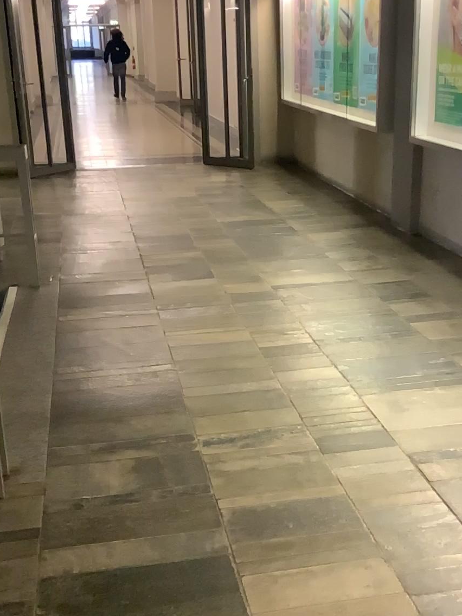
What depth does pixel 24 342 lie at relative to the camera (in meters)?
4.62

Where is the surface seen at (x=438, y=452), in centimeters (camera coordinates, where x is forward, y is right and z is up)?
(325, 79, -55)

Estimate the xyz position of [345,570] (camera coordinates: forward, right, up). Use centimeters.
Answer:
(254, 34, -78)

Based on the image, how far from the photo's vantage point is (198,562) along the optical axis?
262cm

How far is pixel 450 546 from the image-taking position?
8.64 feet

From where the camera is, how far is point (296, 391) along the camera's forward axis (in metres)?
3.87

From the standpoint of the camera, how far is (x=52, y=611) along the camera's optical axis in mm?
2399

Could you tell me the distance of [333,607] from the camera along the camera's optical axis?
7.79 feet

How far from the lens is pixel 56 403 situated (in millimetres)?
3825

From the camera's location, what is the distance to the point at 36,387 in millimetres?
4012

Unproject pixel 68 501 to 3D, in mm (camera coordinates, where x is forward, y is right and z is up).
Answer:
(3001, -562, -671)

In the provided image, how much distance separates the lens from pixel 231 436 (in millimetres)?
3462
